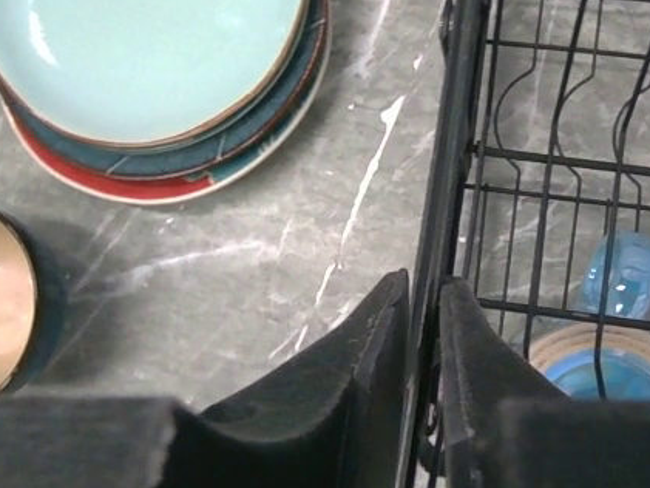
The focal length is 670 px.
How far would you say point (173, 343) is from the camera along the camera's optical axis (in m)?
0.445

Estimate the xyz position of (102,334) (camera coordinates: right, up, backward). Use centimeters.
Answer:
(-13.6, -5.6, -45.6)

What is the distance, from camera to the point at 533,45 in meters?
0.390

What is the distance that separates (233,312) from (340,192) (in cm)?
10.0

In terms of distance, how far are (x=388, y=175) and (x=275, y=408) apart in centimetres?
35.0

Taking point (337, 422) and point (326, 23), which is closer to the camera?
point (337, 422)

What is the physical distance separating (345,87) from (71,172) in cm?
17.3

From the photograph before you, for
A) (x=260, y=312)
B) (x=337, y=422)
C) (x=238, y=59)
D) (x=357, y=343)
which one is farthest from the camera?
(x=260, y=312)

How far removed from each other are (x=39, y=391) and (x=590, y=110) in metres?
0.388

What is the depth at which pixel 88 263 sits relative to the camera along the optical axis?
46.2cm

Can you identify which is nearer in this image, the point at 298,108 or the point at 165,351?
the point at 298,108

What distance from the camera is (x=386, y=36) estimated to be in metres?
0.427

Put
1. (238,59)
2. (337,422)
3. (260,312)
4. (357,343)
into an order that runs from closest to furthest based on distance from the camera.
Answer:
(337,422) → (357,343) → (238,59) → (260,312)

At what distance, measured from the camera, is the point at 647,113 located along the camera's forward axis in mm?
383

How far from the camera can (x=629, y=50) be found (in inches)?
15.26

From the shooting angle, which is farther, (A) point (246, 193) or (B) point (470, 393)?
(A) point (246, 193)

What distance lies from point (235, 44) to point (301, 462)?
0.383 metres

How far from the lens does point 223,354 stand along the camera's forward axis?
0.436 metres

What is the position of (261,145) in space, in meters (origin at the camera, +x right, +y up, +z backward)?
(-0.036, 0.059, -0.411)

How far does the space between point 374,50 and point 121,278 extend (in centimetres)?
21.7

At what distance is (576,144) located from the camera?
39.3 centimetres

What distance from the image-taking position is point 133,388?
449 millimetres

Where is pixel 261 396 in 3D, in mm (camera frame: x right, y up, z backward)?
(-7, -18, -85)
